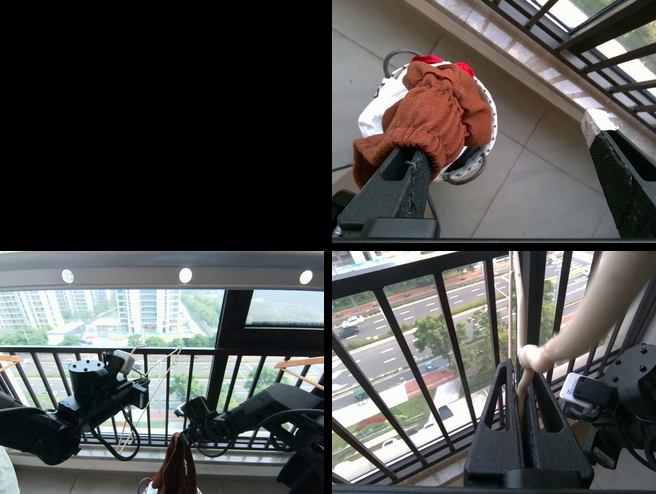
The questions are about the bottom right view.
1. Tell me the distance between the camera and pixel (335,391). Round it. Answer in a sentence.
I'd say 54 cm.
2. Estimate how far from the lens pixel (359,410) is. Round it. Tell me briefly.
Somewhere near 60 cm.
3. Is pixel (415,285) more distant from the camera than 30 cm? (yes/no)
Yes.
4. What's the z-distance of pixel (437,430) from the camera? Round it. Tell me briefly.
About 82 cm.
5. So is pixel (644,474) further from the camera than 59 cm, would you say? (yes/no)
Yes.
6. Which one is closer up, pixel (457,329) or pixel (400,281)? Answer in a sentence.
Pixel (400,281) is closer to the camera.
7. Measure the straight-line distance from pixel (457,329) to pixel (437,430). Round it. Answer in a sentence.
I get 42 cm.
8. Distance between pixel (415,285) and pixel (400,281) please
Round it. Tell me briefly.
About 5 cm.
